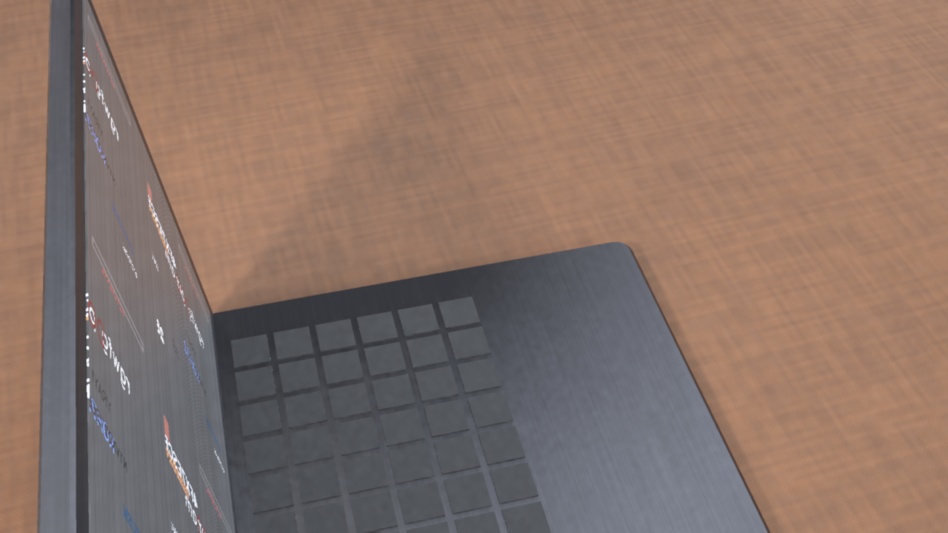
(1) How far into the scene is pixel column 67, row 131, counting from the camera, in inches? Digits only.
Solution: 12.7
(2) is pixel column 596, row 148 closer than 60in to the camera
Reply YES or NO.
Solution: YES
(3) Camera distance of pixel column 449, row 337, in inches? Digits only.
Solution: 20.2
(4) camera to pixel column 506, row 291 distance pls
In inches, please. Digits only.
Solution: 21.0
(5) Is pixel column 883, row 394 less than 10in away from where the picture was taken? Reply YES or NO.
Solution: NO
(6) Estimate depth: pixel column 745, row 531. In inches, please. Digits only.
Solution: 17.5
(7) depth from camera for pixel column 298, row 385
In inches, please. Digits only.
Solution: 19.4
